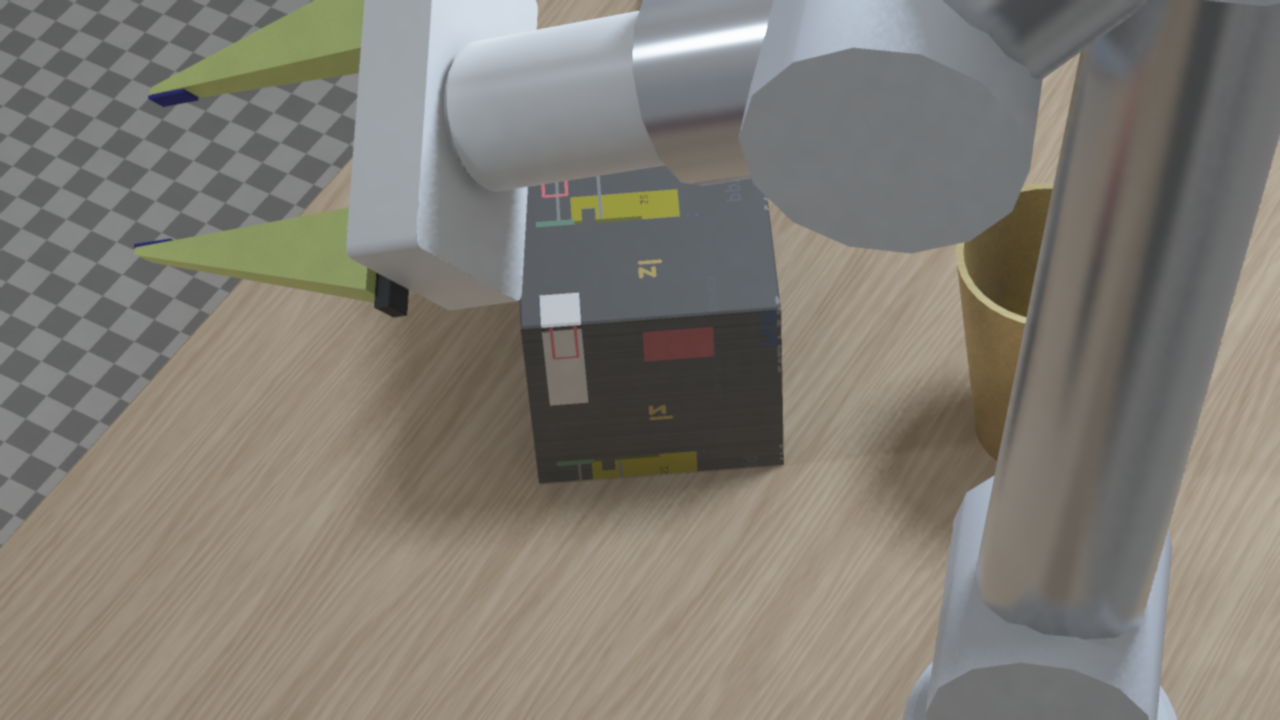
distance camera the box @ [650, 327]
In centimetres, please. Tell me briefly. 117.5 cm.
How far off is the box @ [650, 327] from the surface at [1017, 416] in centimetres? Tell me briefly. Looks like 24.6 cm.
When you look at this photo, can you tell me which of the two, the surface at [888, 475] or the surface at [1017, 416], is positioned farther away from the camera that took it? Answer in a sentence. The surface at [888, 475] is more distant.
Looking at this photo, what's the depth of the surface at [705, 296] in centimetres? Answer in a sentence. Its depth is about 117.7 cm.
Estimate how far from the lens the surface at [114, 3] is. In centimetres, please. Answer in a sentence. It's about 252.7 cm away.
Could you estimate how far the surface at [366, 700] is from the camera in centimetres? Tell me briefly. Looks like 118.2 cm.
distance the surface at [819, 603] and the surface at [281, 586]
In centimetres, please. Answer in a sentence. I get 21.9 cm.
How far does the surface at [281, 586] lie from the point of view of this shot in centimetres? Tell me briefly. 122.0 cm, roughly.
